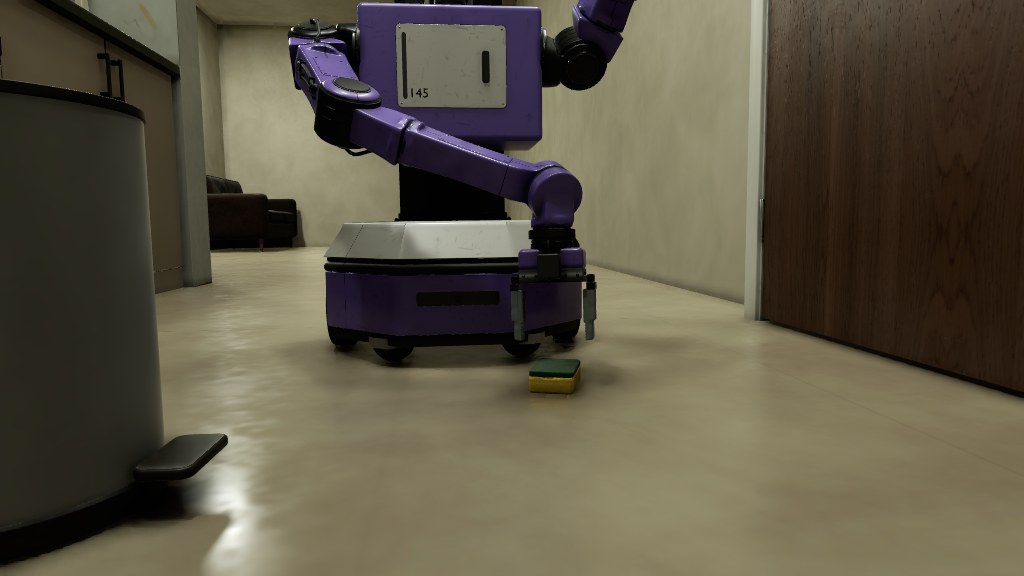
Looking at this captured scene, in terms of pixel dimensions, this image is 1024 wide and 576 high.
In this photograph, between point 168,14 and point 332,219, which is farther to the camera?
point 332,219

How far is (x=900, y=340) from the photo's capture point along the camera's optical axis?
1087 mm

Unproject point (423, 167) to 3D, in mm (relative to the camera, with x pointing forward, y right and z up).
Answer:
(935, -129, 176)

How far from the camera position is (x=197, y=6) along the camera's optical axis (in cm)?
709.7

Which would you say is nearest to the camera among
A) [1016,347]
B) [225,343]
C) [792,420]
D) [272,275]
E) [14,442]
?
[14,442]

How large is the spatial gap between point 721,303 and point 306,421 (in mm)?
1427

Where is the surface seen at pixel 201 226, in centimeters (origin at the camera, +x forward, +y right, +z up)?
(277.4, -134.6, 26.7)

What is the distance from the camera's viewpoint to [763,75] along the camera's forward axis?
1513 millimetres

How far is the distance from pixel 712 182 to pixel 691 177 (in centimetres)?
18.0

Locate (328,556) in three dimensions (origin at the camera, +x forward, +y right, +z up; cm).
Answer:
(46.9, -13.4, -19.7)

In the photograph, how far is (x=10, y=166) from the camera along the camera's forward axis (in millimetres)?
454

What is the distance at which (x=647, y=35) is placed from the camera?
268.4 cm

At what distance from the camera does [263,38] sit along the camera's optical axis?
779.7cm

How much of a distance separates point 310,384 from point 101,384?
1.570ft

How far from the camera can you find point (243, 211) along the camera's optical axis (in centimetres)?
651.8

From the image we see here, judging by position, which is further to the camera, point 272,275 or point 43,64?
point 272,275

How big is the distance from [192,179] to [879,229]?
255.0 centimetres

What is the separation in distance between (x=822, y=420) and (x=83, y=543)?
0.761 metres

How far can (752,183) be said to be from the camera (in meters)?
1.558

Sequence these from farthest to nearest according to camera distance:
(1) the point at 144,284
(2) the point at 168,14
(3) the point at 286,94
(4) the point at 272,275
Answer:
(3) the point at 286,94 → (4) the point at 272,275 → (2) the point at 168,14 → (1) the point at 144,284

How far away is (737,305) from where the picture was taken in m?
1.861

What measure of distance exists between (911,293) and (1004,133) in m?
0.286

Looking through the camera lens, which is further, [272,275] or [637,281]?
[272,275]
